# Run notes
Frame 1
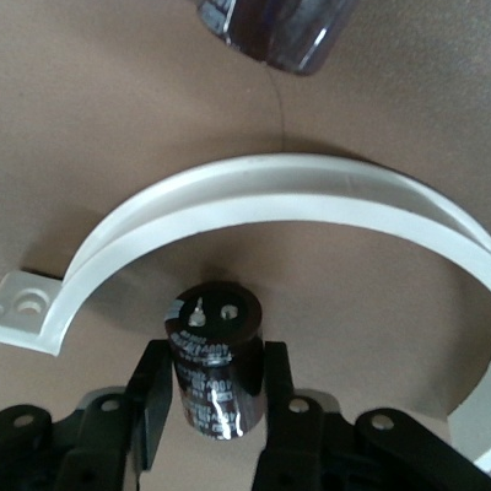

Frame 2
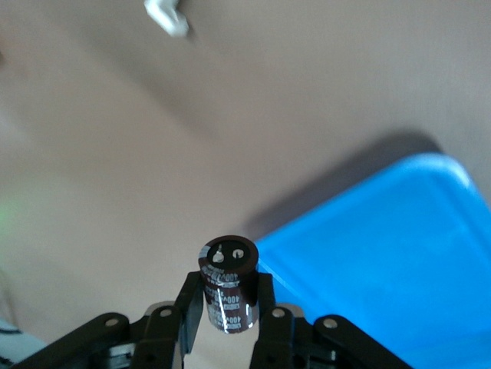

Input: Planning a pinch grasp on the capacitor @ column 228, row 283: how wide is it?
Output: I'd estimate 0.026m.
